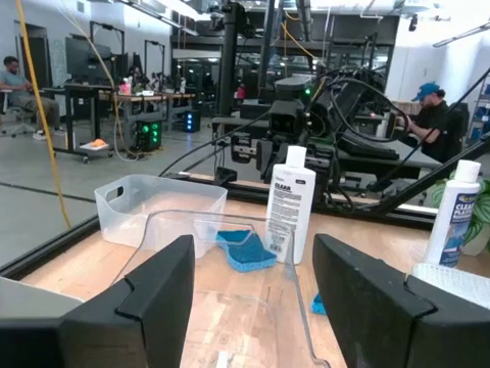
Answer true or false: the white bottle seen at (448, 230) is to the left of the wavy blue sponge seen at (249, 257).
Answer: False
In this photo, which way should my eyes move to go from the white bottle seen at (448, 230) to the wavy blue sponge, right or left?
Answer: Left
